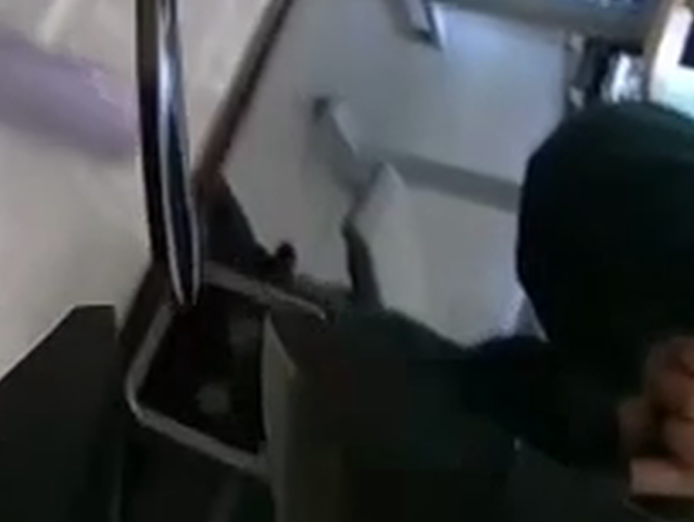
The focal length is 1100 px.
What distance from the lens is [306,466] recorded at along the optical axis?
89 millimetres

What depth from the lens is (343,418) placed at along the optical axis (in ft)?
0.274

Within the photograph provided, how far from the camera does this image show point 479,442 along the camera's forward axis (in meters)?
0.081

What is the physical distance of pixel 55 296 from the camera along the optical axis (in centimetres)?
27.1

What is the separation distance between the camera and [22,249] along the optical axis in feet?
0.809

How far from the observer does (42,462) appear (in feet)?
0.232

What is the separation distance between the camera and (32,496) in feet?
0.218

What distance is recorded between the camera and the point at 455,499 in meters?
0.072
